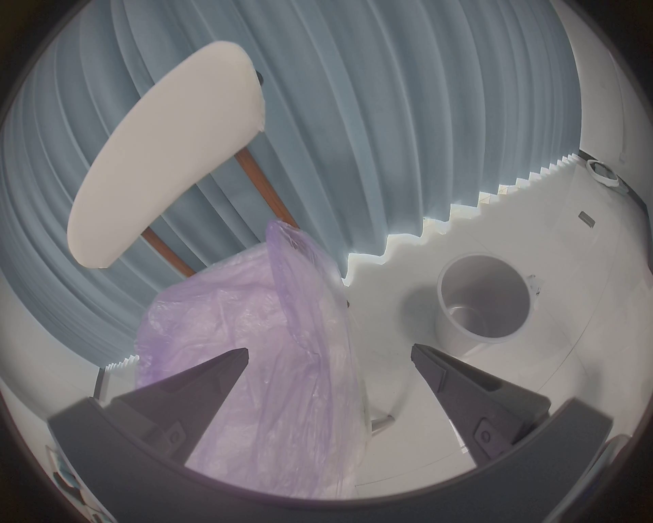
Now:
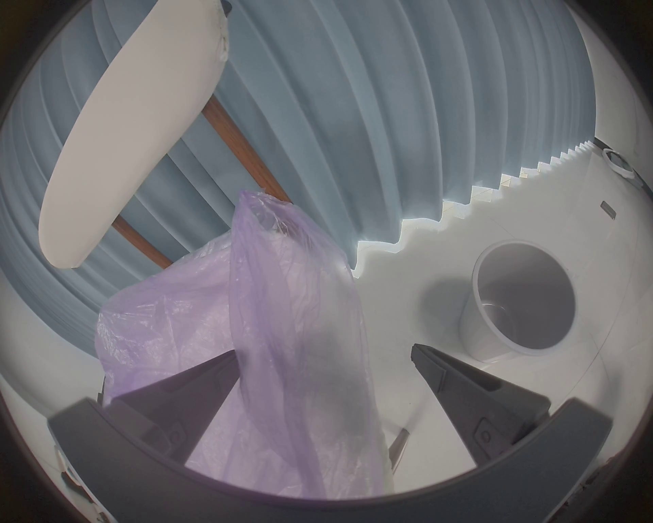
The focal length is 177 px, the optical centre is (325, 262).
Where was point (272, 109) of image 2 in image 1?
[280, 144]
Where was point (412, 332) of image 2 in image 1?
[394, 333]
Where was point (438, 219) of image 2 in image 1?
[419, 234]
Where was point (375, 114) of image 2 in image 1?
[365, 147]
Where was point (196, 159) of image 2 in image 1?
[214, 181]
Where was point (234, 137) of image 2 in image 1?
[256, 175]
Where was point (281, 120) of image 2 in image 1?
[287, 154]
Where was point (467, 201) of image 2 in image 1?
[447, 218]
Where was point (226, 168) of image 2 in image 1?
[239, 191]
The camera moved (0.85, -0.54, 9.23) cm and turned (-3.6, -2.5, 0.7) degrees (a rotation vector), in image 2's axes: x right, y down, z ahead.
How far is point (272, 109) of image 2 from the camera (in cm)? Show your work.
Match in image 1: (280, 144)
Lens distortion: too large to triangulate
Depth ~ 28.7 cm
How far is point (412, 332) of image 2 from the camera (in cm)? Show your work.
Match in image 1: (394, 333)
Lens distortion: too large to triangulate
Depth ~ 45.6 cm
